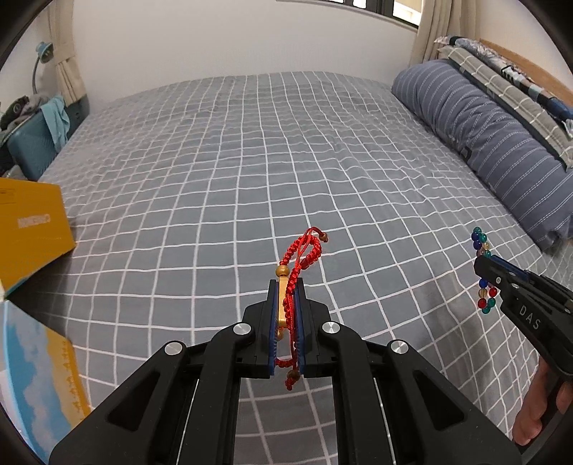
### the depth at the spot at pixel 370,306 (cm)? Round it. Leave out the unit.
22

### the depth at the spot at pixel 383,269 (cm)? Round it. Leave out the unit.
25

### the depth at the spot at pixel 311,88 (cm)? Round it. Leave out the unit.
68

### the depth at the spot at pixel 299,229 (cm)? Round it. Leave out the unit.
29

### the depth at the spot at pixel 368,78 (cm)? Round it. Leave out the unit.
82

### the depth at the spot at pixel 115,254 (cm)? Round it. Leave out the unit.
24

